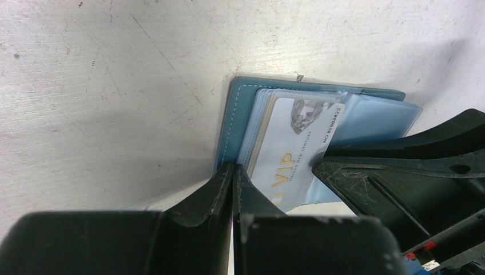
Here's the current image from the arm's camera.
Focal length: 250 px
teleop check: sideways distance from claw to the white credit card @ x=291, y=149? Answer: right: 0.037 metres
Report the distance the white credit card @ x=291, y=149 lies ahead of the fingertips along the gripper's heading. Answer: roughly 0.013 metres
